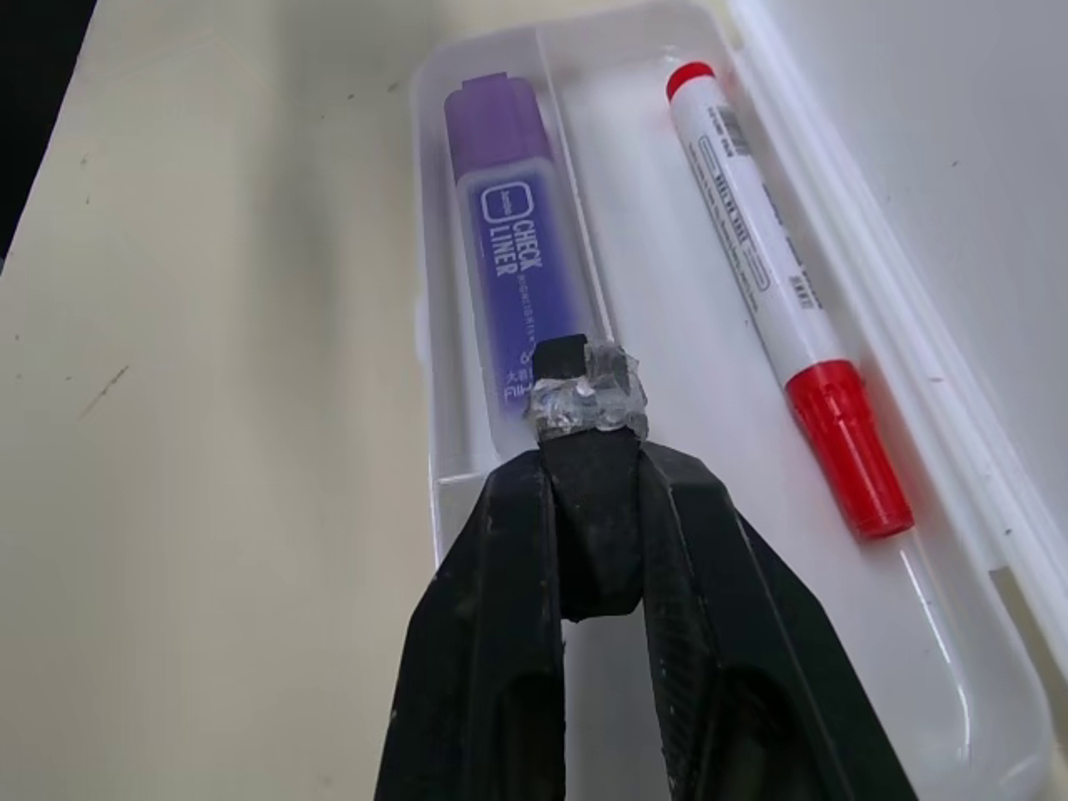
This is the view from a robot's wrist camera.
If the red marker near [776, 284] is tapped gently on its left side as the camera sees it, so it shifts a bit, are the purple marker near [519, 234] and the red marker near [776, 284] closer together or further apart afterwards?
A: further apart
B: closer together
A
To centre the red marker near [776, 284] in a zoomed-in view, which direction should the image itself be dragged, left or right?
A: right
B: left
B
